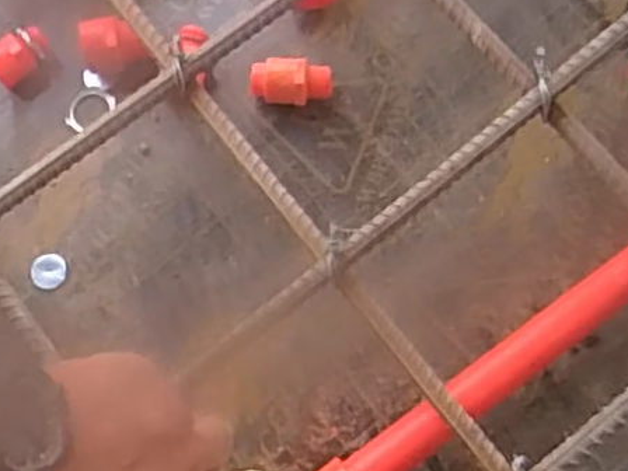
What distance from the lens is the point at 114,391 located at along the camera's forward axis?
39.0 centimetres

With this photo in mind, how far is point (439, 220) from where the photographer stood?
21.58 inches

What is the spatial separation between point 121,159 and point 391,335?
0.698ft

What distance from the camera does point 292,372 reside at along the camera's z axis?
52.5 cm

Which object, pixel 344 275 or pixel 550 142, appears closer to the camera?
pixel 344 275

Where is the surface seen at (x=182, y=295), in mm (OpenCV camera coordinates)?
(-80, 37, 549)

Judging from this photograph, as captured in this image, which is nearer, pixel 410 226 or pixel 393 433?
pixel 393 433

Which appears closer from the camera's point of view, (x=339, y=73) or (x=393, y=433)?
(x=393, y=433)

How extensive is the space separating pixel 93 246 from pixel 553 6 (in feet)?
1.10

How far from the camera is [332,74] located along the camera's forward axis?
22.58 inches

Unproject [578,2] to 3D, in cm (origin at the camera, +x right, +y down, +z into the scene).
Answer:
(17.3, -15.3, 58.8)

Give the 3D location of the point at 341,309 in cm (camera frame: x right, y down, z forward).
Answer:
(1.6, 4.4, 53.1)

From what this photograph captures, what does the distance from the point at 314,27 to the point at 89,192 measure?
0.18 m

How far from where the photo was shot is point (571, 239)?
53.8 cm

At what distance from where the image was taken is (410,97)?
0.57 m

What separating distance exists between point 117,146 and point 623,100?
1.053ft

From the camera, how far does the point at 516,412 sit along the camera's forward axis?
0.51 m

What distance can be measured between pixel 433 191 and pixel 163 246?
17.6cm

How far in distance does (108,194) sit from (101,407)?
21.1 centimetres

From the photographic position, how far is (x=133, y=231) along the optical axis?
557mm

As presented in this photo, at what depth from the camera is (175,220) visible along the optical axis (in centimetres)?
55.8
